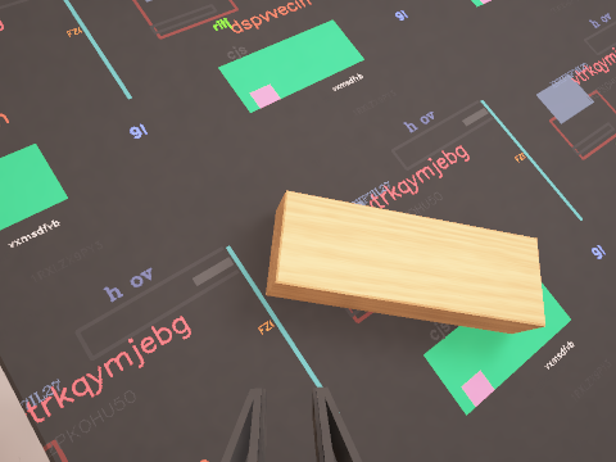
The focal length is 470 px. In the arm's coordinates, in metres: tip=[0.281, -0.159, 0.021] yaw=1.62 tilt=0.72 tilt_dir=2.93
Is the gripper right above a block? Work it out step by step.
Block: at (404, 266)
Where the gripper would land if lowered vertically: (246, 404)
Gap right in the picture ≈ 0.066 m
Gap up in the picture ≈ 0.055 m
Picture right, in the arm's axes = (cos(yaw), sin(yaw)) = (cos(1.62), sin(1.62)) = (-0.049, 0.999)
Picture up, in the arm's axes = (-sin(yaw), cos(yaw)) = (-0.999, -0.049)
Move = gap right × picture right + gap up × picture up = 0.066 × (-0.049, 0.999) + 0.055 × (-0.999, -0.049) = (-0.058, 0.063) m
Goal = tip + move = (0.281, -0.159) + (-0.058, 0.063) = (0.223, -0.096) m
Distance to move = √((-0.058)² + 0.063²) = 0.086 m
Lined up (within 0.02 m)? 0.086 ≥ 0.02, so no
